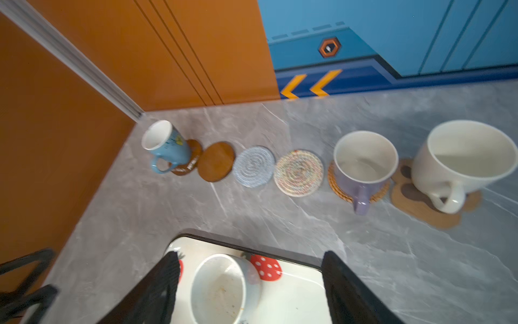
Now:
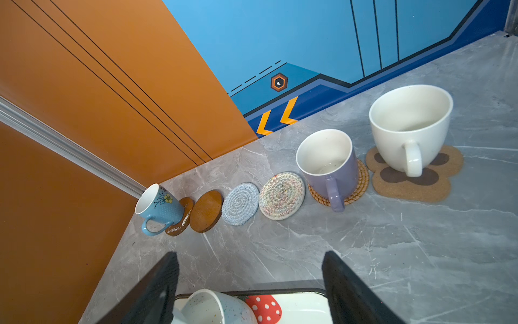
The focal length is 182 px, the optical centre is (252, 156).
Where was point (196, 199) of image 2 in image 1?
[204, 146]
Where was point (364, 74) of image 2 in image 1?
[420, 71]
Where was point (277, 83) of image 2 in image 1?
[327, 47]
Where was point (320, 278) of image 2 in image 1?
[320, 258]
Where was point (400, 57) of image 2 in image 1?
[465, 66]
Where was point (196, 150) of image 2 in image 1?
[209, 88]
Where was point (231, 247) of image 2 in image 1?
[239, 205]
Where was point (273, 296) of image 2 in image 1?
[276, 260]
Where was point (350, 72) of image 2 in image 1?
[407, 63]
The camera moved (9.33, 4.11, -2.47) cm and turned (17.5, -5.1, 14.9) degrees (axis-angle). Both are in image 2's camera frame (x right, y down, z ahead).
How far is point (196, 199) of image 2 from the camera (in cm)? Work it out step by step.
Same point in image 1: (204, 146)
Lens distortion: small
Corrected for the turn = (204, 146) rotated by (-17.5, 5.1, -14.9) degrees = (226, 213)
Parallax in x = 226 - 196 = 30 px
Pixels from centre = 226 - 252 = -26 px
Depth = (focal length × move right - pixels from centre × move ahead) / parallax = (182 × 9.33 - (-26) × (-2.47)) / 30 = (1698.06 - 64.22) / 30 = 1633.84 / 30 = 54.5 cm
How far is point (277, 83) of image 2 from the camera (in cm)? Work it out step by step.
Same point in image 1: (327, 47)
Lens distortion: small, but non-square pixels can throw off triangulation
Estimated depth ≈ 47.4 cm
